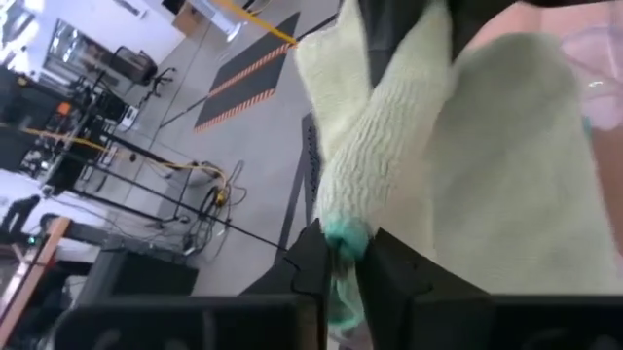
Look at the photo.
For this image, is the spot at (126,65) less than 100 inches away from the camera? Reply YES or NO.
NO
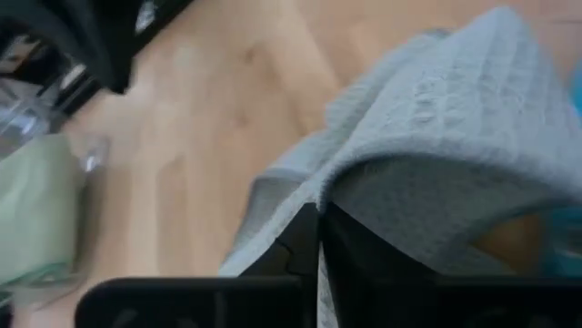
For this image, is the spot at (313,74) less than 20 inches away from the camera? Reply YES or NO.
YES
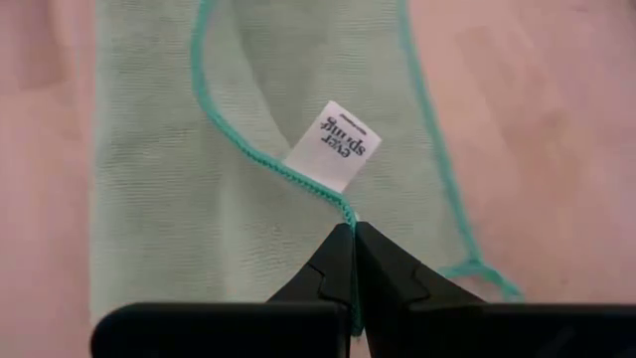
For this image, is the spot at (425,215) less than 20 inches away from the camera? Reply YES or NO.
YES
